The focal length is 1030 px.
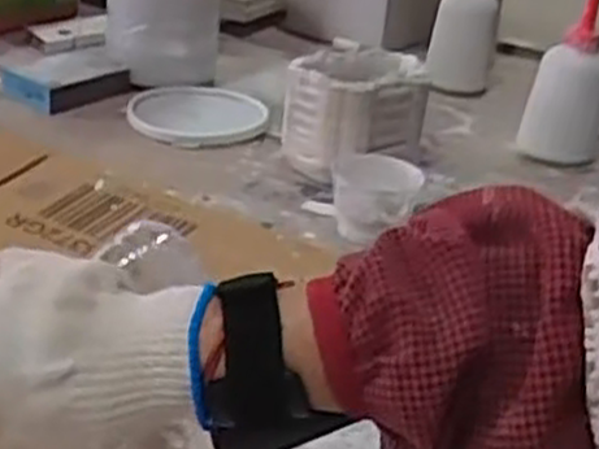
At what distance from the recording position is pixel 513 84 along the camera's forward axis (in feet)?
3.54

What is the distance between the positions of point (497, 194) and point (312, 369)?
0.10 meters

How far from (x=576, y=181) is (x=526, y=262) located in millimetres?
536

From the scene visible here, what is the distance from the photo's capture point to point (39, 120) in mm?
899

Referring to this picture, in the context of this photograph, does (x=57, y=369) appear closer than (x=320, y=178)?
Yes

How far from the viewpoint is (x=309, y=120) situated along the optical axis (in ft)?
2.65

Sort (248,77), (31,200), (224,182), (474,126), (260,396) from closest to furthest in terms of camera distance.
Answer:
(260,396) → (31,200) → (224,182) → (474,126) → (248,77)

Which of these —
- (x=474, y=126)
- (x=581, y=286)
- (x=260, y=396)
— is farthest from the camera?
(x=474, y=126)

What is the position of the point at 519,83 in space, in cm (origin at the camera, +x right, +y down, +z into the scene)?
(21.8, -14.1, 108.0)

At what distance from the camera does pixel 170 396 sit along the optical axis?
38.4 cm

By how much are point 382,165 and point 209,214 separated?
0.425 feet

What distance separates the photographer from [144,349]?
38.4 centimetres

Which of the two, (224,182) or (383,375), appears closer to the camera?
(383,375)

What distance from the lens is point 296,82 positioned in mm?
802

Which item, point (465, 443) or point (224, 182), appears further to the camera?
point (224, 182)

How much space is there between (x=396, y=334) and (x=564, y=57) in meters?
0.57

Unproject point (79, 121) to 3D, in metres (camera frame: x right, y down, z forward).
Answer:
(-0.196, -0.093, 0.909)

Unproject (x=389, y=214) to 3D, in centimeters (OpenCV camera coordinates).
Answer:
(6.1, -0.7, 72.6)

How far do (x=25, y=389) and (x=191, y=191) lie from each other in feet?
1.38

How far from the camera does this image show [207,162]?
83.8 cm

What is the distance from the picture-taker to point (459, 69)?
106.2cm

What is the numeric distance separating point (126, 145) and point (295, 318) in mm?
526

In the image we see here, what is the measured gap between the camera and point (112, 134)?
904 millimetres
